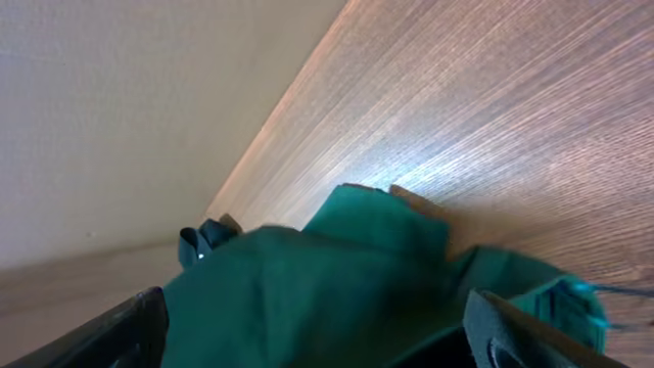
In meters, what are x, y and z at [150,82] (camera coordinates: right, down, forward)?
(-0.223, -0.130, 0.426)

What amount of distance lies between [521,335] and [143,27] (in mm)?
417

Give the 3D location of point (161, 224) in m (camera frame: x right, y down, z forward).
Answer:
(-0.420, 0.107, 0.858)

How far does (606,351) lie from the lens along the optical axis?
0.752ft

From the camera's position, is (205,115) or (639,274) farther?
(205,115)

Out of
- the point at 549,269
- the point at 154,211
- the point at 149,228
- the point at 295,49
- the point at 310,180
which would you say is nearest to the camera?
the point at 549,269

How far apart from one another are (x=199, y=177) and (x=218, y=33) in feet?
1.25

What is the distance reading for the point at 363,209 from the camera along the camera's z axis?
37.8 centimetres

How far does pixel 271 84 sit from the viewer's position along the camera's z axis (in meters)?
0.51

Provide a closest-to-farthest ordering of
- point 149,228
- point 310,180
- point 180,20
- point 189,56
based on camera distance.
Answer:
point 180,20 → point 189,56 → point 310,180 → point 149,228

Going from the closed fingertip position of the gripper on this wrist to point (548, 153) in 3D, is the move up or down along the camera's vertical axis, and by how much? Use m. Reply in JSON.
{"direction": "up", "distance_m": 0.057}

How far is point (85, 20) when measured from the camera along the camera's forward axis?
323 mm

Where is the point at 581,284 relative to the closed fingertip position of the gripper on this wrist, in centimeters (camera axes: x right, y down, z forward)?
(18.1, 3.6, 13.4)

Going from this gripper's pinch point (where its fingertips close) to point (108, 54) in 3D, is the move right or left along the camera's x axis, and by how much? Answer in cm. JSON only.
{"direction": "left", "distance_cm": 24.0}

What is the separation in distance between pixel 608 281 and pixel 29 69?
1.830 feet

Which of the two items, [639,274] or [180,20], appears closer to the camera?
[639,274]

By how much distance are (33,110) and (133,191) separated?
11.12 inches

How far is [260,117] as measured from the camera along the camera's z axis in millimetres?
581

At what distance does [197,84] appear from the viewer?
458mm

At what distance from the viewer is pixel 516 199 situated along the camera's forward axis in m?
0.27

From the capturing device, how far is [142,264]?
3.195 feet

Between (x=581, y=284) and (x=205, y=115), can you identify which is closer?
(x=581, y=284)

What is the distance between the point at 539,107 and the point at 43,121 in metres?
0.56

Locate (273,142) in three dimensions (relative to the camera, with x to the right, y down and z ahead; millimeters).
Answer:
(-88, -71, 581)

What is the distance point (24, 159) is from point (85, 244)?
16.35 inches

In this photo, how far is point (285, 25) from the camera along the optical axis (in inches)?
16.37

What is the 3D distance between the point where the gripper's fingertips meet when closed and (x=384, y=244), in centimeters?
25.1
